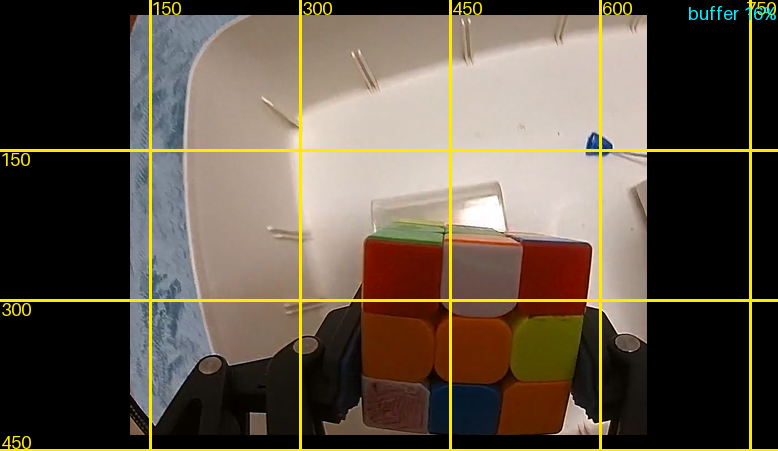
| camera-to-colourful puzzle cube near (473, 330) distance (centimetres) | 7 |
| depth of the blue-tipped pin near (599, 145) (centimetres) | 15 |
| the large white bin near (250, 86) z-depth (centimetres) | 16 |
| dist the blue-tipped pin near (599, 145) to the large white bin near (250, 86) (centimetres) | 18 |
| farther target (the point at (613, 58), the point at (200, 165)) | point at (613, 58) |
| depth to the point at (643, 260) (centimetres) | 14 |
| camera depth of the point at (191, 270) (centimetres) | 21 |
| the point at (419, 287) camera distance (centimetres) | 8 |
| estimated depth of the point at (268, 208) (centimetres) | 17 |
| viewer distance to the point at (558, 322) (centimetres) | 7 |
